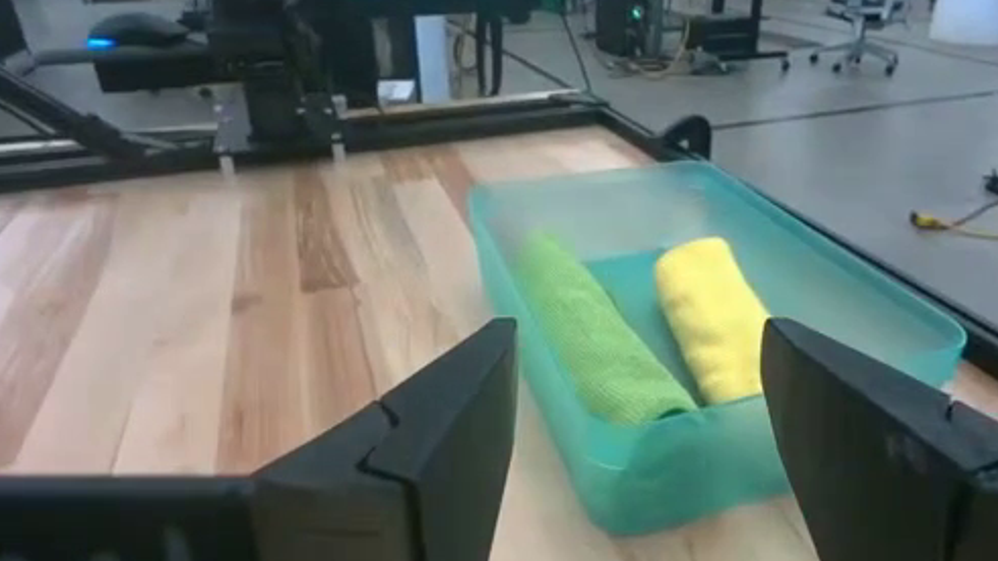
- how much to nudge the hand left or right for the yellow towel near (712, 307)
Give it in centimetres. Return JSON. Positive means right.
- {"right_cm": 6.6}
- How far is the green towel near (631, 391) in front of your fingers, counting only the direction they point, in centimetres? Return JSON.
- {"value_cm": 14.5}
